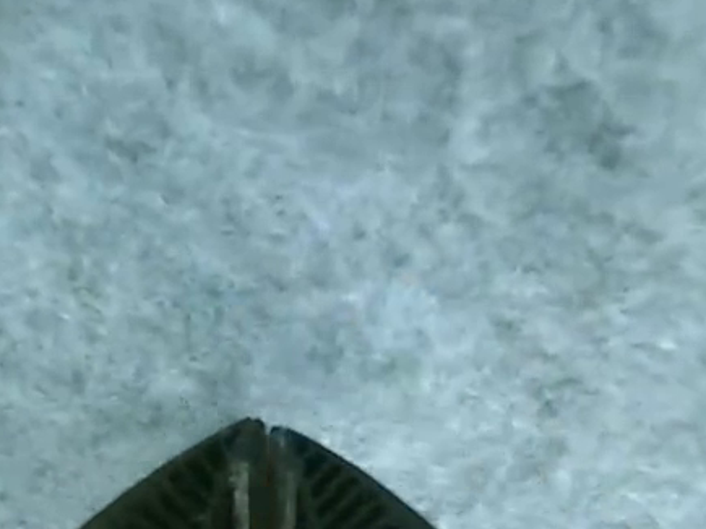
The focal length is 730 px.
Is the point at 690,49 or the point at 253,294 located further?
the point at 253,294

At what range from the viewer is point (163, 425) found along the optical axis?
126 millimetres

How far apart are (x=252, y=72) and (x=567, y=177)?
4.4 centimetres

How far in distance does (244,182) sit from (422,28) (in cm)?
3.1

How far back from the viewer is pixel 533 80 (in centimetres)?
9.3

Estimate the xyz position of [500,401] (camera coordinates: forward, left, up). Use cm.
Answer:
(12.0, -2.4, -2.2)

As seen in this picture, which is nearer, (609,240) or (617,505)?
(609,240)

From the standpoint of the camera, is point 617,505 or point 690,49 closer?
point 690,49

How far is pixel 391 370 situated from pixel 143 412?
0.04 meters

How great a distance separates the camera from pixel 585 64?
0.09m

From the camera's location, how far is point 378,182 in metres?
0.10

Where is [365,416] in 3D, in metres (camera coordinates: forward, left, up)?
(0.123, -0.002, -0.026)

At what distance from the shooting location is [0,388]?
0.12 m

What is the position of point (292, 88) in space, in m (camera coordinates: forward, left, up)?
(0.096, 0.008, 0.023)

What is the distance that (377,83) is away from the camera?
95 mm

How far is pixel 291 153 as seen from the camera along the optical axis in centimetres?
10.0

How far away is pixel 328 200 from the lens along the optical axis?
0.10 meters

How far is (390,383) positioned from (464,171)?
38 mm

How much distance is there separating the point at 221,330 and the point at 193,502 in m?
0.03

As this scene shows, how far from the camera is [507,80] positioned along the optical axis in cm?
9.4
